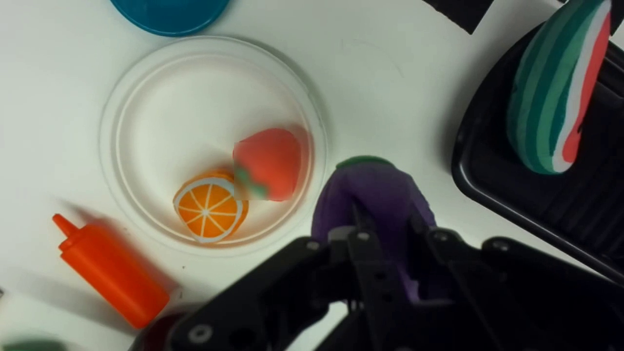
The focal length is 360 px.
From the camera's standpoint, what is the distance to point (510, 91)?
0.910 ft

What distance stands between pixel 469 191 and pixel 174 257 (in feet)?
0.859

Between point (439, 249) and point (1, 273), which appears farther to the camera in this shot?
point (1, 273)

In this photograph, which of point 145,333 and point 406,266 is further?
point 145,333

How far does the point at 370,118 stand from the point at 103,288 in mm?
258

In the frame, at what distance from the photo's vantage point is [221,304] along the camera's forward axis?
0.093m

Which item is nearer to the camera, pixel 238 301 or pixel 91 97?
pixel 238 301

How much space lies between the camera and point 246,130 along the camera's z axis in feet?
0.977

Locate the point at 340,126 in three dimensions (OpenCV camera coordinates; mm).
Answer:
(23, -43, 302)

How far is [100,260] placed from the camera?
286 mm

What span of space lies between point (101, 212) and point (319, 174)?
0.626 feet

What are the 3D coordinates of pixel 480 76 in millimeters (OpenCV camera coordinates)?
(140, -84, 300)

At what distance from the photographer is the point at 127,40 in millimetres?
276

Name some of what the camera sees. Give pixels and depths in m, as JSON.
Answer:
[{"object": "red-orange plushie", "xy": [275, 161], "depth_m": 0.262}, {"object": "black plate", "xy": [470, 181], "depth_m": 0.291}, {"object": "white plate", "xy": [165, 93], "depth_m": 0.286}, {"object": "orange-slice plushie", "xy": [207, 209], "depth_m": 0.262}, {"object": "watermelon plushie", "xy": [546, 107], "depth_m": 0.245}, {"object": "purple plushie", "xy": [373, 190], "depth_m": 0.158}]

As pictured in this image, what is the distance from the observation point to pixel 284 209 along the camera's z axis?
12.38 inches

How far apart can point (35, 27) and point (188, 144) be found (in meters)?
0.139

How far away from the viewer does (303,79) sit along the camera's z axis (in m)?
0.291

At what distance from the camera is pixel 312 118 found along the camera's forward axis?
0.294 metres
